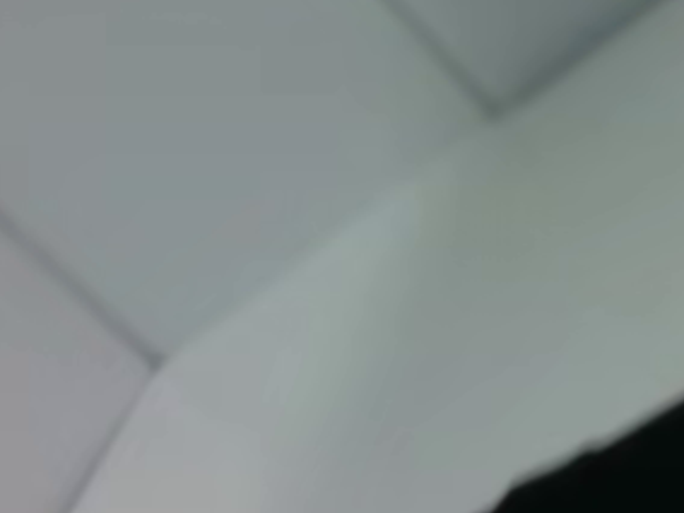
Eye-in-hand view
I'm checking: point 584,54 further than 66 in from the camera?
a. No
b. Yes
a.

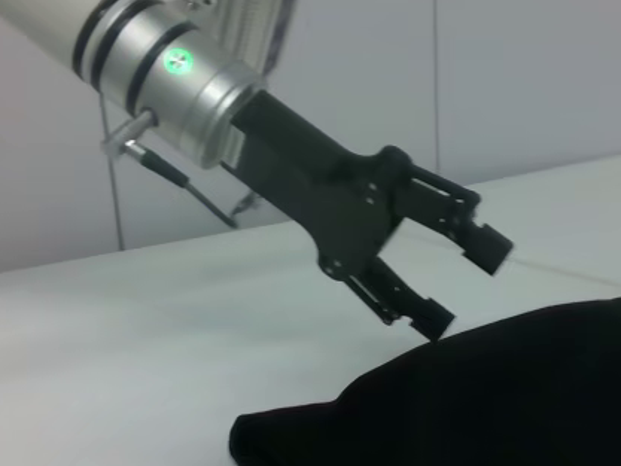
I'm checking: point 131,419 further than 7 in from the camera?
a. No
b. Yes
b.

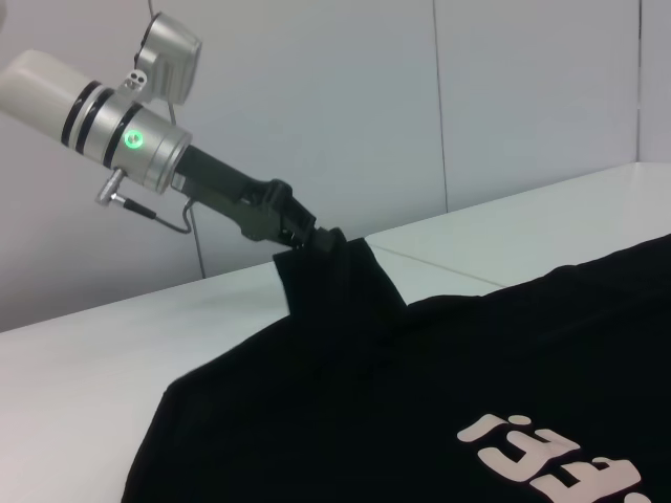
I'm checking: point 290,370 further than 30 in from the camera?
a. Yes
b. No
b.

